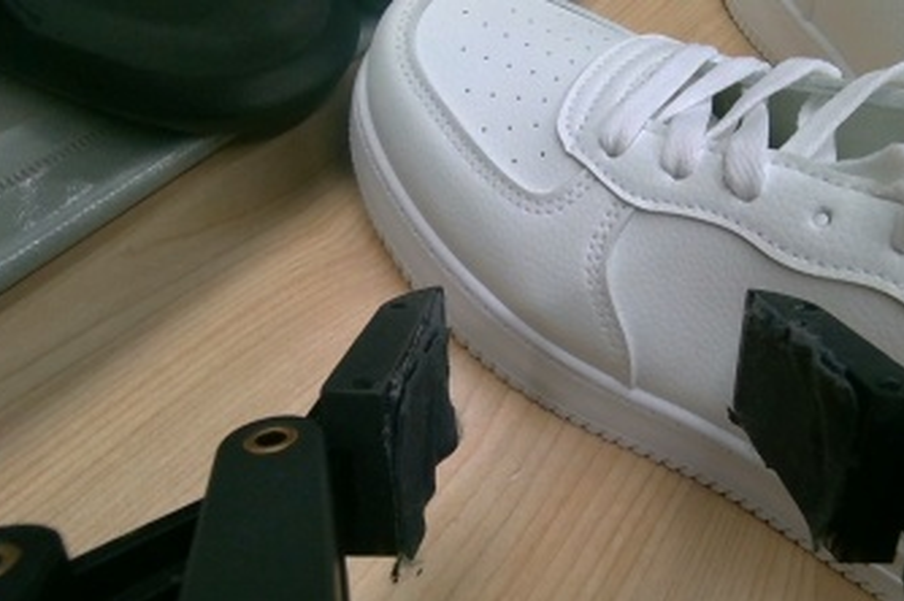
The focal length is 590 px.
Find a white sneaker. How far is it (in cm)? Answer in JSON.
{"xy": [596, 209], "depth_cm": 14.1}
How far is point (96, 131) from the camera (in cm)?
18.4
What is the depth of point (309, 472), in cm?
6.4
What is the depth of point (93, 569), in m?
0.061
